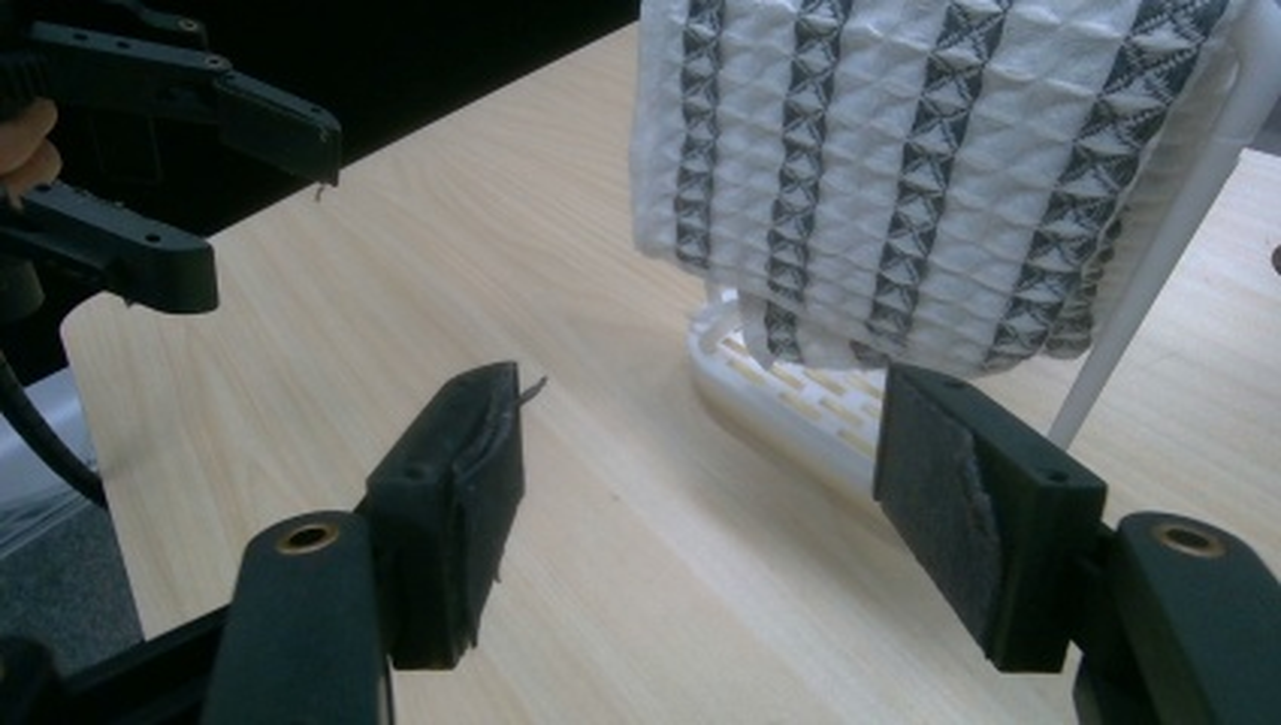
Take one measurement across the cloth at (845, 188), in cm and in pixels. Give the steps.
True size ~ 15.1 cm
Edges: (632, 188), (1176, 188)
Apparent size = 1176 - 632 = 544 px
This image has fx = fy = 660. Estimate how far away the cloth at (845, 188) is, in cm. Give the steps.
Distance from the camera = focal length * true size / apparent size = 660 * 15.1 / 544 = 18.3 cm
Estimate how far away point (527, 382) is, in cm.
34.2
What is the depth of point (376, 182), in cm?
49.8
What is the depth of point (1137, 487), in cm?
25.8
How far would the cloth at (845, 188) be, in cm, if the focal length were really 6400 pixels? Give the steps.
Distance from the camera = focal length * true size / apparent size = 6400 * 15.1 / 544 = 177.6 cm
